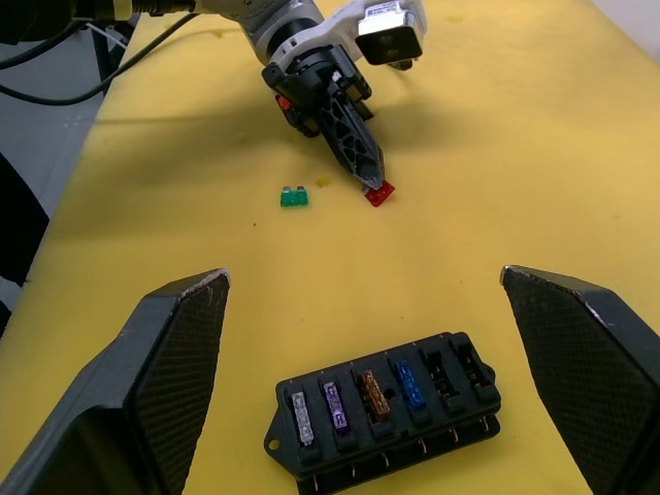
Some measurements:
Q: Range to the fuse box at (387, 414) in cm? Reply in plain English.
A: The distance from the camera to the fuse box at (387, 414) is 16.0 centimeters.
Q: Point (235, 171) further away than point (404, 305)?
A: Yes
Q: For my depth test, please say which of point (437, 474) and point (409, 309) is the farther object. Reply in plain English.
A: Between point (409, 309) and point (437, 474), the one that lies farther from the camera is point (409, 309).
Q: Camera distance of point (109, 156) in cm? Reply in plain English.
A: Looking through the camera, point (109, 156) is about 30.3 centimeters away.
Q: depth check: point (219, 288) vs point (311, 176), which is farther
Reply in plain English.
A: Comparing point (311, 176) and point (219, 288), the more distant object is point (311, 176).
